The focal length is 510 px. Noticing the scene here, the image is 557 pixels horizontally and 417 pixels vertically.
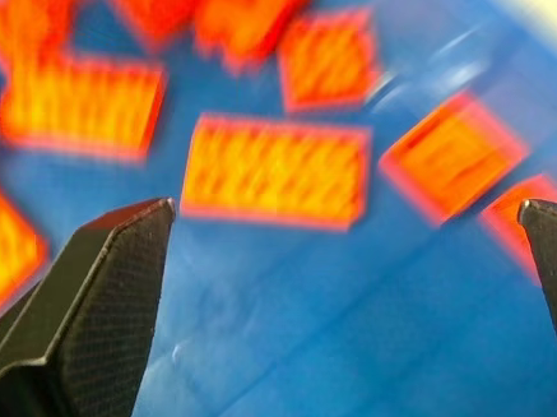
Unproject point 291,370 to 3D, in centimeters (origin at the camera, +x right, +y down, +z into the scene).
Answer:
(0.4, 5.5, 17.4)

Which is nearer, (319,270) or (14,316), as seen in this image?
(14,316)

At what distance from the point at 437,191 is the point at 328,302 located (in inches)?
2.21

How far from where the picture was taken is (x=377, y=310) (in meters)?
0.18

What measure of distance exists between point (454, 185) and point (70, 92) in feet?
0.50

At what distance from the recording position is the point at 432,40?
193mm

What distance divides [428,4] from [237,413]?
169mm

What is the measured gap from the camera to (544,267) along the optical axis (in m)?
0.10

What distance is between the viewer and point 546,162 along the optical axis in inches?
7.00

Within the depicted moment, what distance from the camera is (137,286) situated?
0.266ft

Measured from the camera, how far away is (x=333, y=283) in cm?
18.0

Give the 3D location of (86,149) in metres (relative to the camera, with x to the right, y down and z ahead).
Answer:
(-0.076, -0.023, 0.196)

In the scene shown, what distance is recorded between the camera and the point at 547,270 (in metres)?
0.10

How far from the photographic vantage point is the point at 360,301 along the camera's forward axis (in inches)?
6.99

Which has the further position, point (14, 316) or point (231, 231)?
point (231, 231)

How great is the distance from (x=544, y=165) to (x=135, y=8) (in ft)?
0.56

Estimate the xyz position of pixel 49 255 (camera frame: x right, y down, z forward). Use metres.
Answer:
(-0.084, 0.017, 0.184)

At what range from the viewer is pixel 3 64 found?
8.13 inches

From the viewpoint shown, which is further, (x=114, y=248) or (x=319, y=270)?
(x=319, y=270)

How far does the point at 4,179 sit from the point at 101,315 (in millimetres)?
154

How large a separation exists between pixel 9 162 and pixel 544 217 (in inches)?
7.39
